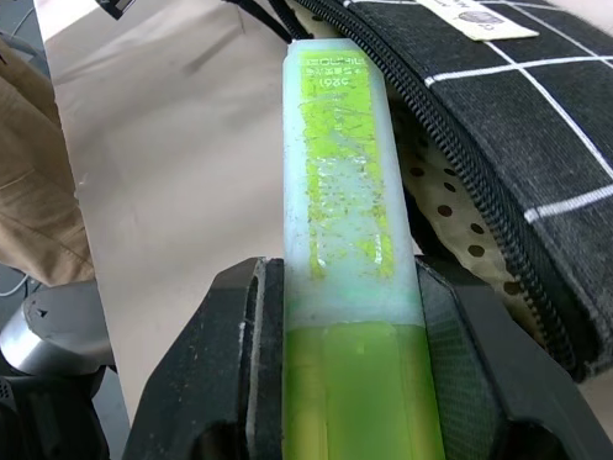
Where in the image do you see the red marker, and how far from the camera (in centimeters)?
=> No red marker in view, so I can't say.
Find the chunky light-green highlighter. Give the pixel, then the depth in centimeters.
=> [339, 191], 10 cm
